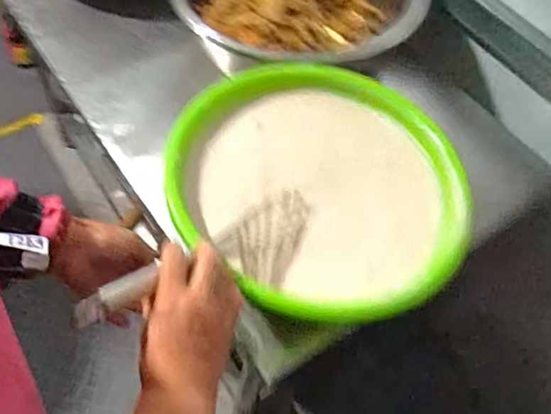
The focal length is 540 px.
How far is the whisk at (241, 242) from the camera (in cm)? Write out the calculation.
Edge pixels: (74, 328), (308, 202)
Real span ≈ 27.6 cm
Span in pixels = √((308 − 74)² + (328 − 202)²) = 266 px
Distance from the camera = focal length × real span ÷ span in pixels = 540 × 27.6 ÷ 266 = 56.0 cm
